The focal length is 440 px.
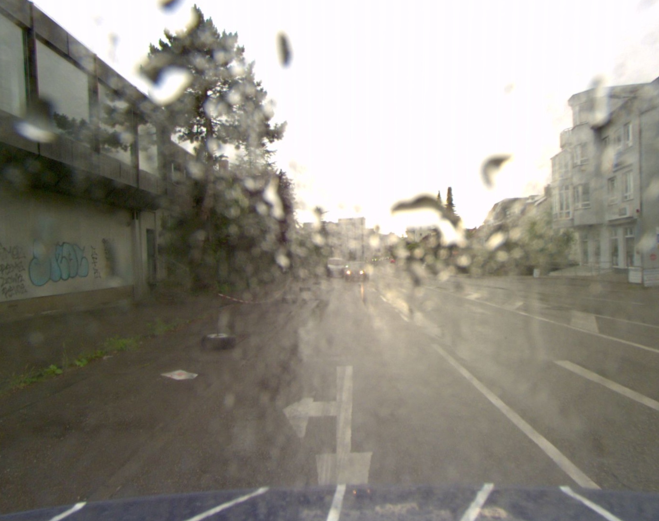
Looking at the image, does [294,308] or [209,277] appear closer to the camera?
[294,308]

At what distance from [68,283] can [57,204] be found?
2.32 m

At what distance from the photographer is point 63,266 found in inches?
515

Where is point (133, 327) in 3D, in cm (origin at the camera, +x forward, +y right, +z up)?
(1083, -477, -165)

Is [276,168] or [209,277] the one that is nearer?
[209,277]

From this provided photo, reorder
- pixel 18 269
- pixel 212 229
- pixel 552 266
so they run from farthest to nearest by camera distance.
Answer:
1. pixel 552 266
2. pixel 212 229
3. pixel 18 269

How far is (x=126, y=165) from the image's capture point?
15.7m

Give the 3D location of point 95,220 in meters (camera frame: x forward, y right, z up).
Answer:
(14.86, -7.76, 1.35)

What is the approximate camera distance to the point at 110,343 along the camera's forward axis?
8743 millimetres

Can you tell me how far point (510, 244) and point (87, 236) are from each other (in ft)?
144

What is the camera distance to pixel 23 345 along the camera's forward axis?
330 inches

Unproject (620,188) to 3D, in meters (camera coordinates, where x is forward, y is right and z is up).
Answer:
(25.98, 17.79, 4.38)

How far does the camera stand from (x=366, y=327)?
11.1 m

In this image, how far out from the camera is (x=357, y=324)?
11534 millimetres

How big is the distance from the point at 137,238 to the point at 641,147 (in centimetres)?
2588

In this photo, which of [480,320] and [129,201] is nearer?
[480,320]

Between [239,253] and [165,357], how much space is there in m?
17.7

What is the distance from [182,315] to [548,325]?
10.2 metres

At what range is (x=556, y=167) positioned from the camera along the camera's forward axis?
32.5 m

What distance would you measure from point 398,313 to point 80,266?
10.1 m

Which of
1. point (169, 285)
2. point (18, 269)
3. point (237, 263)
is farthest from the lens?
point (237, 263)

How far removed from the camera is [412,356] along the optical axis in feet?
24.8

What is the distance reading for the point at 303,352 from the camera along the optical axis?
27.1 ft
